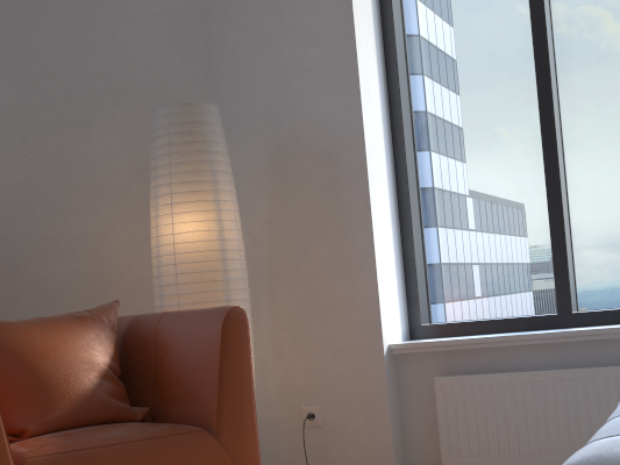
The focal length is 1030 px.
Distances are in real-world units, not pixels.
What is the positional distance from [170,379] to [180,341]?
0.12 meters

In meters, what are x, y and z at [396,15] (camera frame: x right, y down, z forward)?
(0.36, -0.91, 4.42)

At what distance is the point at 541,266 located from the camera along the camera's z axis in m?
4.22

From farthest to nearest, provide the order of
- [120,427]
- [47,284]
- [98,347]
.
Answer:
[47,284] → [98,347] → [120,427]

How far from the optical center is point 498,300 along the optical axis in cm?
428

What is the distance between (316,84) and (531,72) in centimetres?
89

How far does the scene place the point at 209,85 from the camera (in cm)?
432

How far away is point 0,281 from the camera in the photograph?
3927 millimetres

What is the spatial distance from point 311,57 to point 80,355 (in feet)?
5.41

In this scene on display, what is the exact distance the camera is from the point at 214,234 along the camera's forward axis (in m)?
3.71

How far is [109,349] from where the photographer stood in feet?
10.6

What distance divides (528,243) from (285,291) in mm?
1022

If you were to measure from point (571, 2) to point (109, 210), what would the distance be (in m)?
2.03

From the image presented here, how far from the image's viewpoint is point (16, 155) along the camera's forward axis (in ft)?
13.1

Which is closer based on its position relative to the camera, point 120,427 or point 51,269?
point 120,427

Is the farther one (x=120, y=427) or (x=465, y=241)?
(x=465, y=241)

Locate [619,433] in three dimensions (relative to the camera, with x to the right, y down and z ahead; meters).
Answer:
(0.70, 0.45, 2.29)

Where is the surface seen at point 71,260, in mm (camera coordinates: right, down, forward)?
(-927, 113, 4034)

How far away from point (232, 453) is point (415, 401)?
131 cm

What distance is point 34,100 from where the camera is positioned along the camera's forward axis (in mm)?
4052

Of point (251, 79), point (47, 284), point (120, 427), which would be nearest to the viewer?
point (120, 427)

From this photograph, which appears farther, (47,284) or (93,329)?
(47,284)

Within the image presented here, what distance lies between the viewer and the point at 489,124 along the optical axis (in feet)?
14.2
